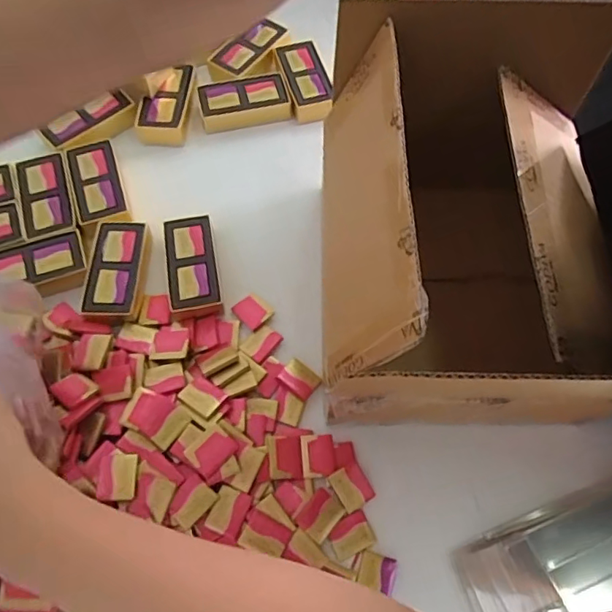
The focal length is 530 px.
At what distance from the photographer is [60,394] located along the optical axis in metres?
0.496

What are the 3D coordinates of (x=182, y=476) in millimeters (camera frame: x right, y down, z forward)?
(-110, 153, 472)

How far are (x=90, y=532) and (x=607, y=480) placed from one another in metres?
0.471

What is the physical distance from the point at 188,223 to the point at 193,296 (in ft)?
0.310

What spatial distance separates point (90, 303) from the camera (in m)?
0.553

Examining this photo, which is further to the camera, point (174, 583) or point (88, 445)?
point (88, 445)

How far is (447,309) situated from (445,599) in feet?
0.958

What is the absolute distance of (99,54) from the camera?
0.228 meters

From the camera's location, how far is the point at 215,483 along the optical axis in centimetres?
47.4

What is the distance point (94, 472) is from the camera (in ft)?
1.505

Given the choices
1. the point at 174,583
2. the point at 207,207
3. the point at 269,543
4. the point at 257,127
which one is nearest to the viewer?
the point at 174,583

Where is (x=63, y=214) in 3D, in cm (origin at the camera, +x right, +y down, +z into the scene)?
(-26.9, -10.2, 58.5)

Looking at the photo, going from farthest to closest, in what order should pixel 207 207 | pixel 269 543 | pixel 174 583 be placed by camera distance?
pixel 207 207, pixel 269 543, pixel 174 583

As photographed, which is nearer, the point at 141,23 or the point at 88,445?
the point at 141,23

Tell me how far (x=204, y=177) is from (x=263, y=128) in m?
0.113

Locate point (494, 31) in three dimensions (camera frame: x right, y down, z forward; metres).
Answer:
(0.172, -0.250, 0.478)

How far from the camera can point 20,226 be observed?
56.6 centimetres

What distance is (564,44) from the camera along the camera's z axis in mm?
486

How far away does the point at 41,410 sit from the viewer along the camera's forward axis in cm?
43.9

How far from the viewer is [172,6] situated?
236 millimetres

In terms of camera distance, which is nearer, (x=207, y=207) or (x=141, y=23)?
(x=141, y=23)

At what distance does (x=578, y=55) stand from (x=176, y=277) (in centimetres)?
45.3

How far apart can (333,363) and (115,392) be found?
21.6cm
